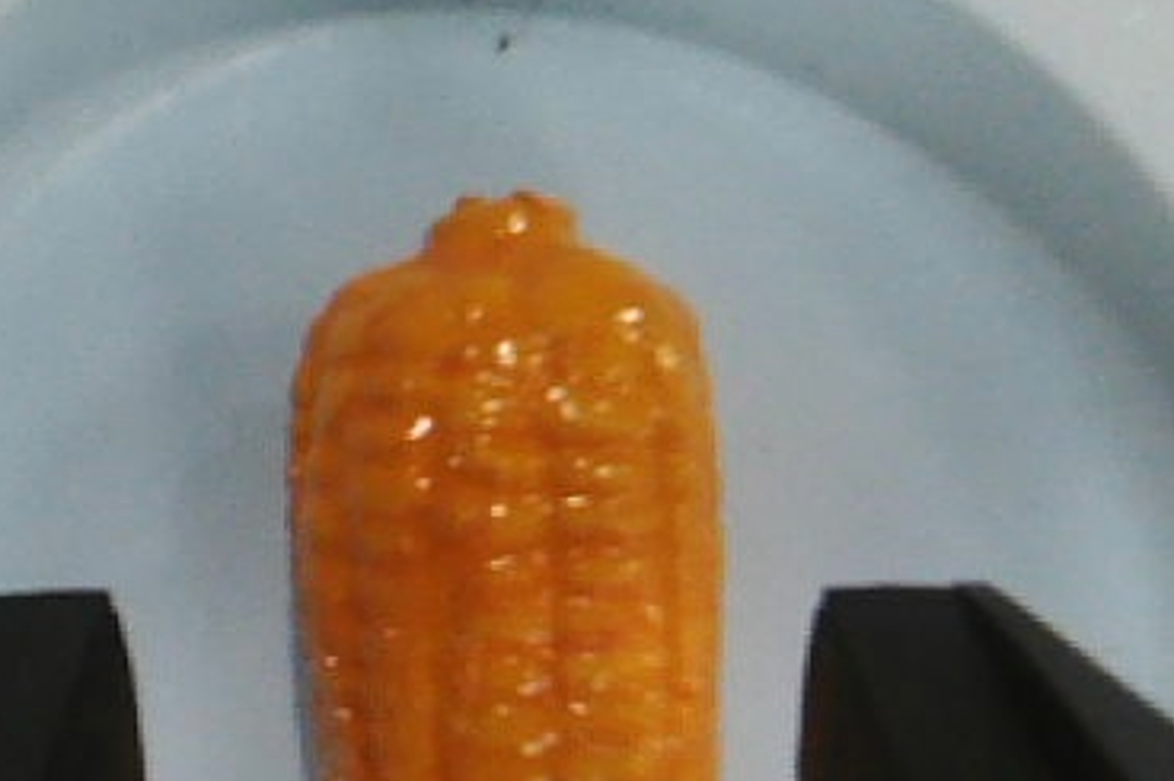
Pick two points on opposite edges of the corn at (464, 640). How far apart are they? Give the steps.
Physical size ~ 4.2 cm
Opposite edges: (301, 640), (719, 640)
Apparent size = 719 - 301 = 418 px
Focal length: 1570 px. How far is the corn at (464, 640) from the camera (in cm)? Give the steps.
Depth = focal length * physical size / apparent size = 1570 * 4.2 / 418 = 15.8 cm
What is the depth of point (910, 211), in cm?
18.6
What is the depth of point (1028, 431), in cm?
18.4
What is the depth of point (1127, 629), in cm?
18.1
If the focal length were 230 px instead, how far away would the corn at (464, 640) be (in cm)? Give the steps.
Depth = focal length * physical size / apparent size = 230 * 4.2 / 418 = 2.3 cm
